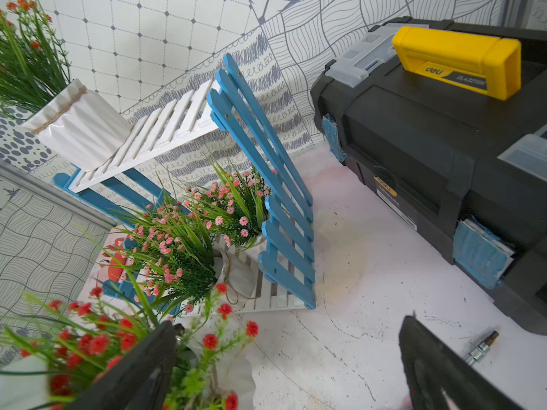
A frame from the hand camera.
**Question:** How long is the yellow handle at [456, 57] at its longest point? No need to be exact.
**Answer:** 12 cm.

